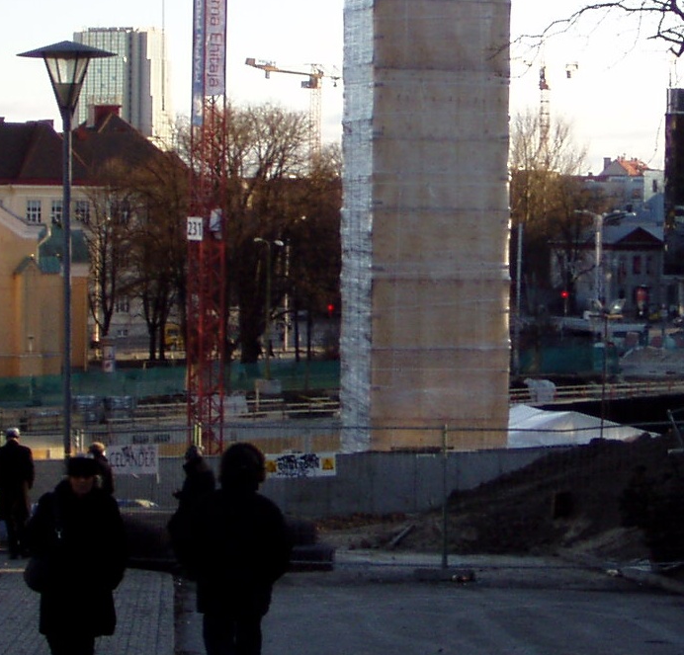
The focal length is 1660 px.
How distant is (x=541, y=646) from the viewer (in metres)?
13.7

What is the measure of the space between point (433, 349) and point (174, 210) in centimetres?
3408

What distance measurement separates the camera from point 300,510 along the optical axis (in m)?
33.7

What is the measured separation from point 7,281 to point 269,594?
61.2 meters

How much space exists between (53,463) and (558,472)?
1190cm

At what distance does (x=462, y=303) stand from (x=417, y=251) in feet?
5.80

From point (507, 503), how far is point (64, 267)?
13.1m

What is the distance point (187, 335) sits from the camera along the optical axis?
66.3 metres

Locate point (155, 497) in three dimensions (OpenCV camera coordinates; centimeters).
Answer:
(-354, 322, 3177)

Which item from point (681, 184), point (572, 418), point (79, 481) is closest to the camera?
point (79, 481)

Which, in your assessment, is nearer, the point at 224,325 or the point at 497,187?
the point at 497,187

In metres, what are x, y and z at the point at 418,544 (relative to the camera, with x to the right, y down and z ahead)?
(1.29, 3.67, 28.50)

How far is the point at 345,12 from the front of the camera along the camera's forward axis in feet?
143

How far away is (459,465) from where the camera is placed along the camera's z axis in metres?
34.8

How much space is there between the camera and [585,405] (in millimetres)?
51075

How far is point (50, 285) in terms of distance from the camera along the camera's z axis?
2777 inches

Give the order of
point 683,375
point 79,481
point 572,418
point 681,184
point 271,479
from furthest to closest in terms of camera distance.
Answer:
point 683,375, point 681,184, point 572,418, point 271,479, point 79,481

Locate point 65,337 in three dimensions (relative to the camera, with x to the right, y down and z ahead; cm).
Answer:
(-314, 11, 1883)

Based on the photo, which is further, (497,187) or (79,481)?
(497,187)

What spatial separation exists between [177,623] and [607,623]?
13.0 ft

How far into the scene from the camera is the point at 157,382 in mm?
63308

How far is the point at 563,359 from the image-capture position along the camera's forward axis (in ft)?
220

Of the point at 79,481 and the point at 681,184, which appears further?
the point at 681,184
